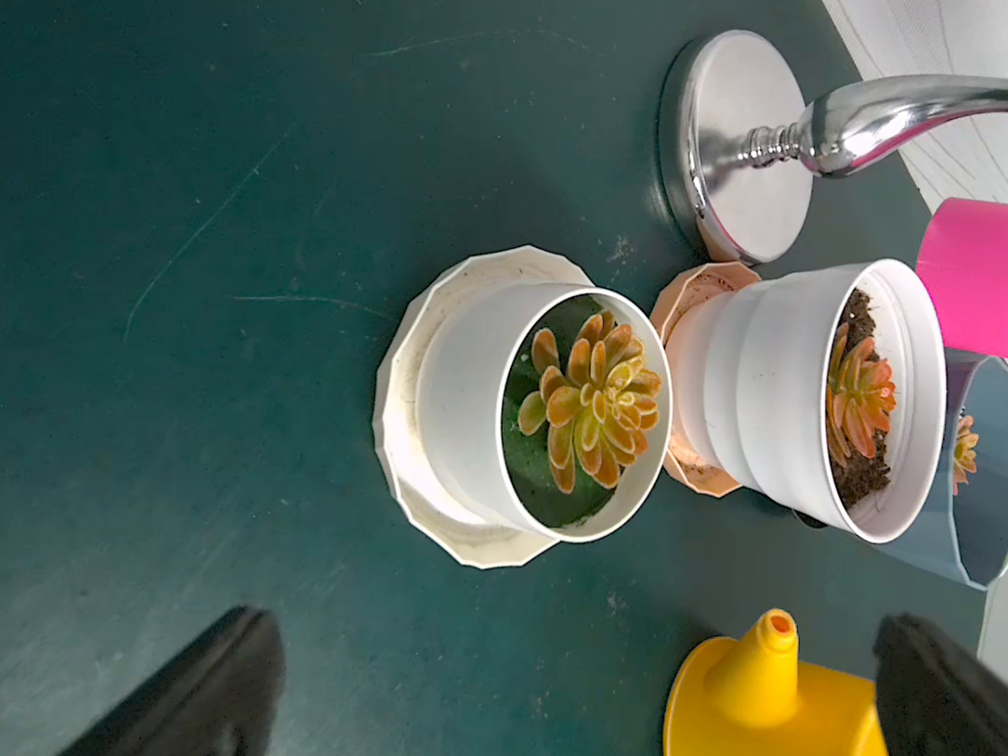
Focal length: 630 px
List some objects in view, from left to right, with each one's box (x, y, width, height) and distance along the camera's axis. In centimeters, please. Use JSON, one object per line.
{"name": "white plastic saucer", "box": [373, 246, 219, 323], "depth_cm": 25.8}
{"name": "white plant pot", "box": [415, 281, 258, 262], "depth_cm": 23.1}
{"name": "succulent plant", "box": [517, 311, 144, 183], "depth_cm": 22.5}
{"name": "terracotta saucer", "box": [649, 263, 112, 235], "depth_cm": 39.0}
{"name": "white plant pot", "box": [667, 260, 279, 283], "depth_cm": 30.3}
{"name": "succulent plant", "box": [826, 323, 71, 144], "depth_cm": 31.0}

